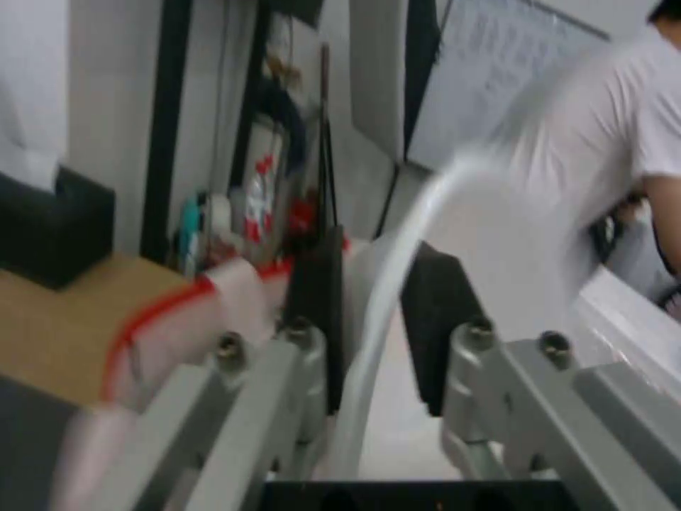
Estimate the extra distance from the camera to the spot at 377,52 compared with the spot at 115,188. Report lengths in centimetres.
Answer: 72.2
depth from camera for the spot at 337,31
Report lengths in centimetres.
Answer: 244.1
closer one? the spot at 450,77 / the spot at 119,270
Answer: spot at 119,270
